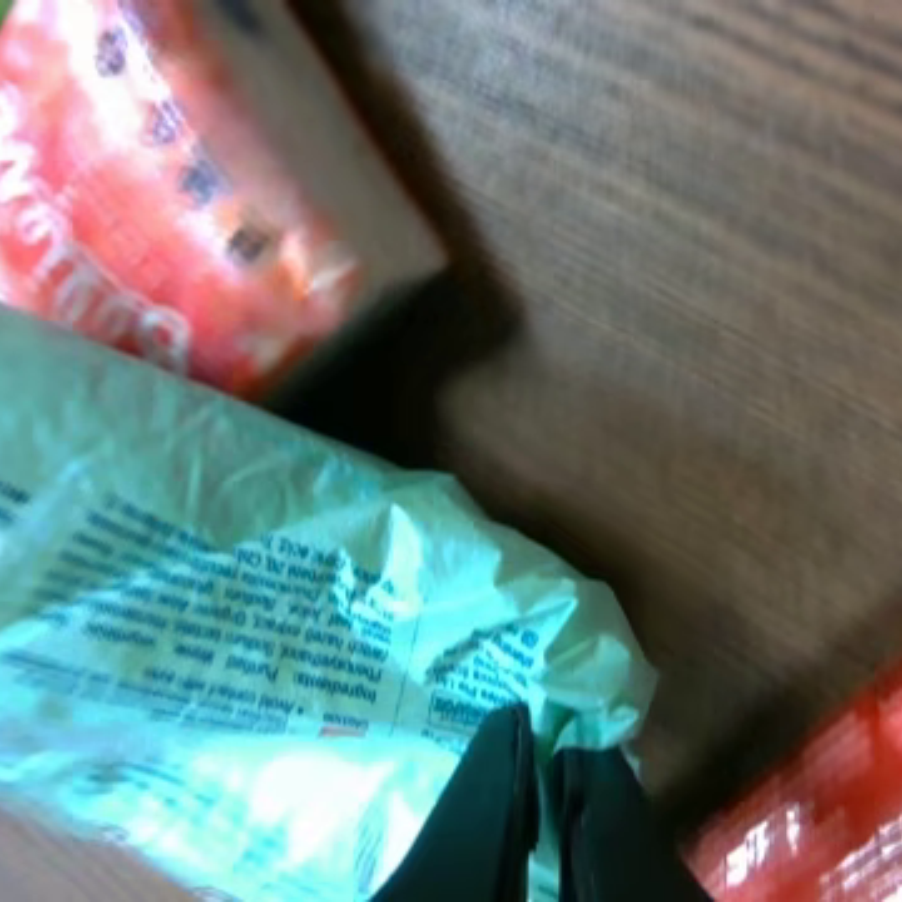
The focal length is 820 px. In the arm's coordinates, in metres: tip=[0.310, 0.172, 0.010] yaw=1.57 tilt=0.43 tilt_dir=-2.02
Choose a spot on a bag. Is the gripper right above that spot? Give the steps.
Bag: pixel (189, 625)
Going straight down, the gripper lands at: (609, 654)
Offset right in the picture ≈ -0.035 m
Offset up in the picture ≈ 0.016 m
Picture right, in the arm's axes = (cos(yaw), sin(yaw)) = (cos(1.57), sin(1.57)) = (0.001, 1.000)
Picture up, in the arm's axes = (-sin(yaw), cos(yaw)) = (-1.000, 0.001)
Move = offset right * picture right + offset up * picture up = -0.035 * (0.001, 1.000) + 0.016 * (-1.000, 0.001) = (-0.016, -0.035) m
New position = tip + move = (0.310, 0.172) + (-0.016, -0.035) = (0.294, 0.137) m
Length of the move = sqrt((-0.016)^2 + (-0.035)^2) = 0.038 m
Lined up (within 0.02 m)? 0.038 >= 0.02, so no
